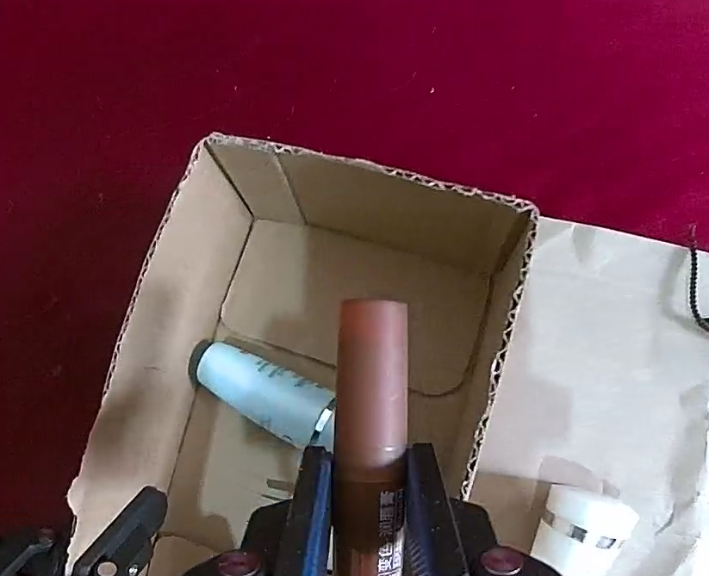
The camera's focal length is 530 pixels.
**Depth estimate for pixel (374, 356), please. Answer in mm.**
The depth is 110mm.

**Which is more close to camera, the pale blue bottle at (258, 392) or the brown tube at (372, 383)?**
The brown tube is nearer.

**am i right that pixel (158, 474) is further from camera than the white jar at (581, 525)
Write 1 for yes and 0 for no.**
1

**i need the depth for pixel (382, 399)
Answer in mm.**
I'd say 108mm.

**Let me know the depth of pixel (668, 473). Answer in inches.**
Approximately 7.1in.

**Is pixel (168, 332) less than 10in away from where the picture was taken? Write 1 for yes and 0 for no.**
1

